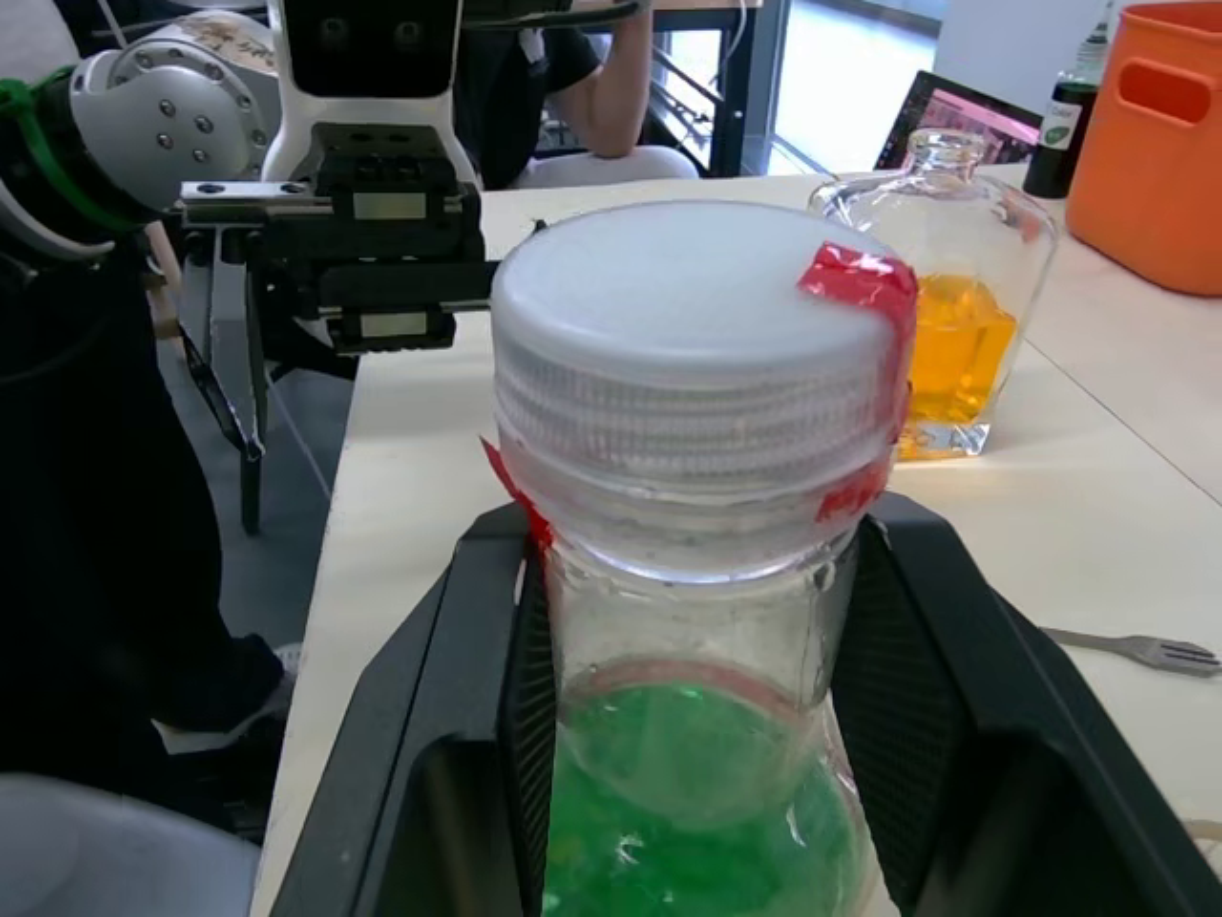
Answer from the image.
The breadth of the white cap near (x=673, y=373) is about 33 mm.
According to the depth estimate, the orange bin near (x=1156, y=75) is 474 mm from the camera.
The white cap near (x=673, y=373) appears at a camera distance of 57 mm.
